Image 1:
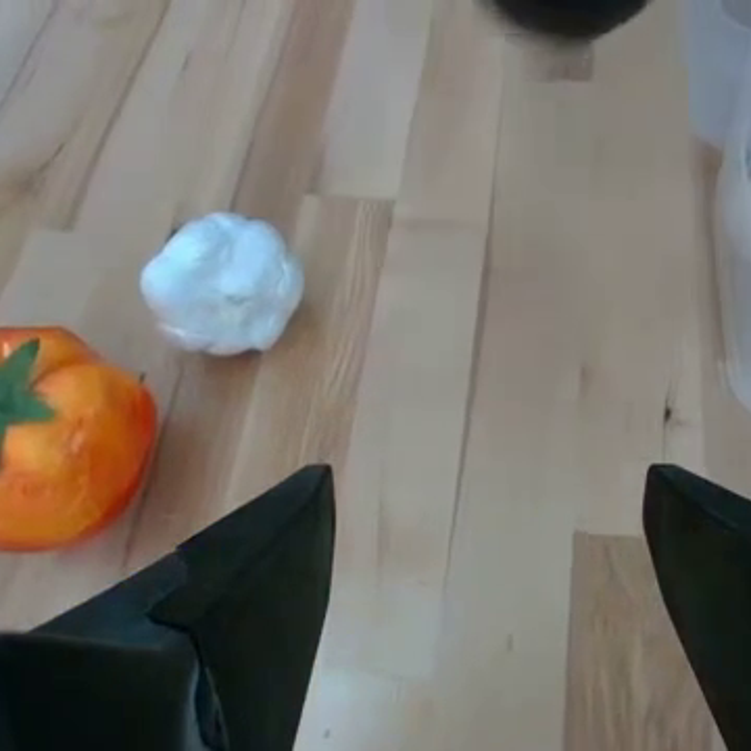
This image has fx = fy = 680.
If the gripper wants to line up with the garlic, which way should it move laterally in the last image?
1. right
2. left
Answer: 2.
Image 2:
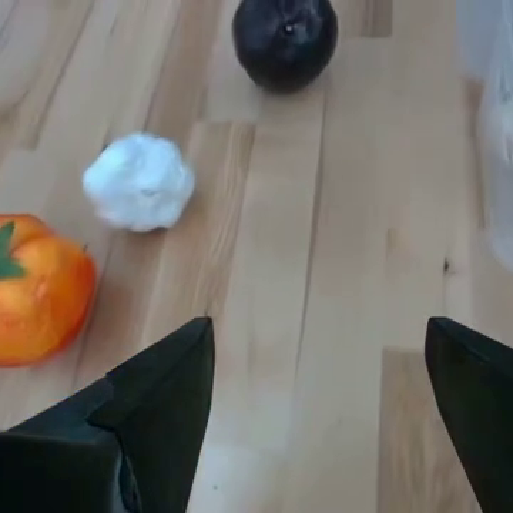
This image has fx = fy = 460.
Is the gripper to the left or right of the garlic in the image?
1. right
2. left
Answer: 1.
